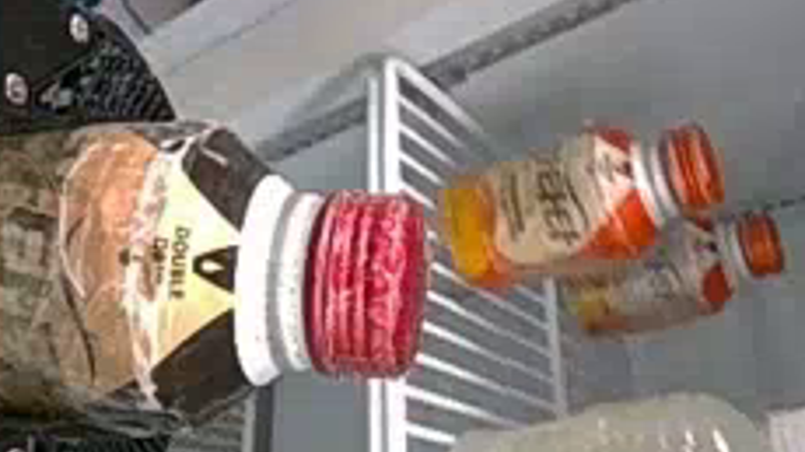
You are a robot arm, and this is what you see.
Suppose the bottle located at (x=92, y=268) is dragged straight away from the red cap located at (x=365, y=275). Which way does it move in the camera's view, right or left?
left
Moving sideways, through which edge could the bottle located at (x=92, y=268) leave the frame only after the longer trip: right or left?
right
